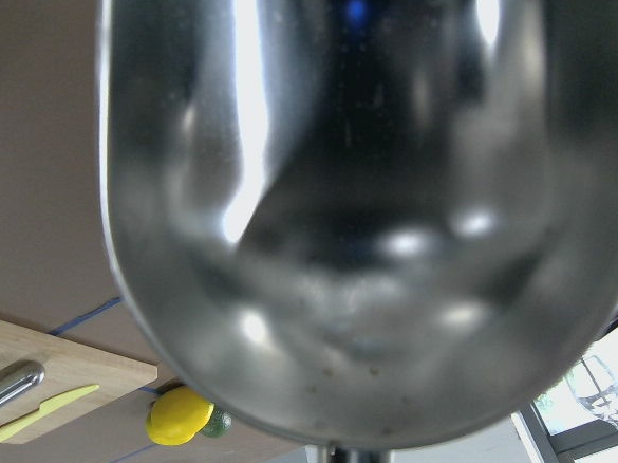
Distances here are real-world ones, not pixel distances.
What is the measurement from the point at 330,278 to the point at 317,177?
0.121ft

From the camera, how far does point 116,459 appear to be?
0.870 metres

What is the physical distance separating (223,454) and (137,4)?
1.037 meters

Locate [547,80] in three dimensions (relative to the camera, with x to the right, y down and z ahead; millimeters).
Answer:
(62, -39, 127)

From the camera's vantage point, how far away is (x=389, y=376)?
0.361ft

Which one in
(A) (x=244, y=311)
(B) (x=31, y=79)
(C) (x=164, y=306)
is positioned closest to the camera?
(C) (x=164, y=306)

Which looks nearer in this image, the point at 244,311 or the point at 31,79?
the point at 244,311

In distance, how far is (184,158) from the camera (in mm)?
126

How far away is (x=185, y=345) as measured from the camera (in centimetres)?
12.9

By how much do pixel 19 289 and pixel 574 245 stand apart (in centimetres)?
42.8

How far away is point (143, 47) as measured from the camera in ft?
0.474

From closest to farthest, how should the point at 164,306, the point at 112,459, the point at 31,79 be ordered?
the point at 164,306 → the point at 31,79 → the point at 112,459

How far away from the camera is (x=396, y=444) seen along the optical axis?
4.21 inches

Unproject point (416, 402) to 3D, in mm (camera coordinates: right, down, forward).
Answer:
(22, 35, 100)

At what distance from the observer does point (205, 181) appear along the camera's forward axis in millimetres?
143

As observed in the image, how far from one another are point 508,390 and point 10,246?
0.376 metres

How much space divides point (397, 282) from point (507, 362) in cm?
5.0

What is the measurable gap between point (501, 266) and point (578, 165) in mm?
33

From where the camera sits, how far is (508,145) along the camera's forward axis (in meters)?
0.146

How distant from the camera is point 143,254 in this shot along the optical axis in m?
0.119

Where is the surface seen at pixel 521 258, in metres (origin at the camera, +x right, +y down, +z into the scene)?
(0.050, 0.006, 0.115)

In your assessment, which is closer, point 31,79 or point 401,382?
point 401,382

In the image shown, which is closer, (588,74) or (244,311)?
(588,74)
